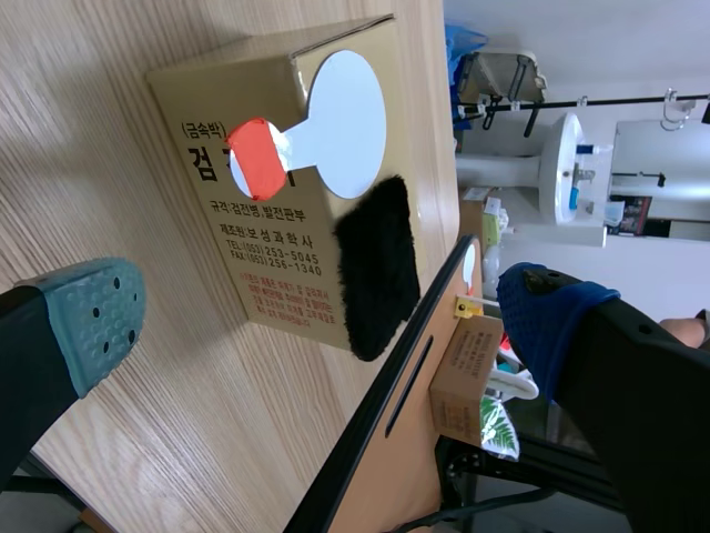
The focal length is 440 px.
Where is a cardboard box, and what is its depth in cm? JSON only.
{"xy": [457, 388], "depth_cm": 66.9}
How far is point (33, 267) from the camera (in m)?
0.20
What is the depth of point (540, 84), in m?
2.01
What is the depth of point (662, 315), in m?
2.09
